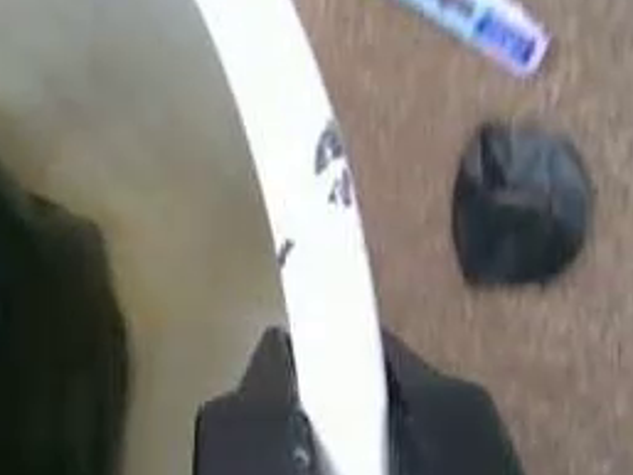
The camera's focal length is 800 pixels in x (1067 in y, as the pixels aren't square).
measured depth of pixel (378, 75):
0.433m
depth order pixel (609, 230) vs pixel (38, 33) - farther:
pixel (609, 230)
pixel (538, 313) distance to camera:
0.393m
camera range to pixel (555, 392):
0.382m
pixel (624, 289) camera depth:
0.391m
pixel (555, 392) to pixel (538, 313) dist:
0.029m
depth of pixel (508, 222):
0.406m
